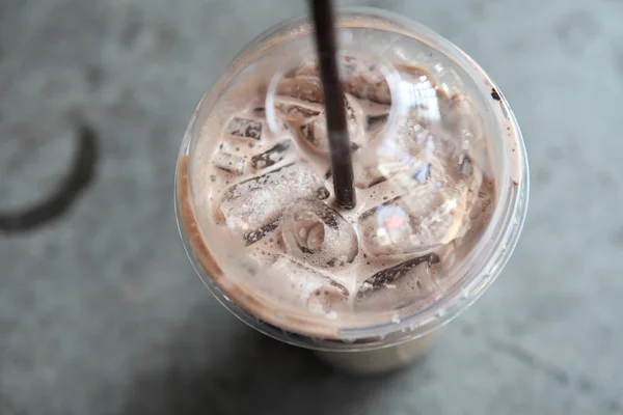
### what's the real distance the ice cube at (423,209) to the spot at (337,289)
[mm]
32

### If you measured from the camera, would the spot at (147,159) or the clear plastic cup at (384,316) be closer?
clear plastic cup at (384,316)

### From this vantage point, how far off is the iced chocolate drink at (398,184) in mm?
270

